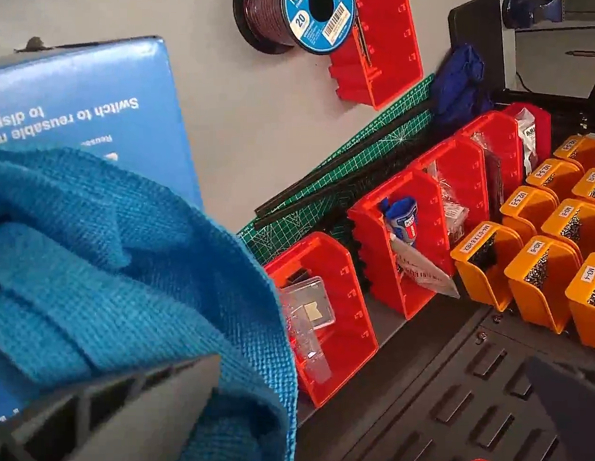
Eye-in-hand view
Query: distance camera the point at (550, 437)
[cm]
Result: 40.2 centimetres.
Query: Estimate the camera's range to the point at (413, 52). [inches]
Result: 22.1 inches.
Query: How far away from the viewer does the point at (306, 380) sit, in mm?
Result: 471 millimetres.
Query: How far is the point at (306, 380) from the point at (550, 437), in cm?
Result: 25.4 centimetres.
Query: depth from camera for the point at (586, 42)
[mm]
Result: 1849 millimetres.
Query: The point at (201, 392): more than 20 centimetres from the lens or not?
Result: No.
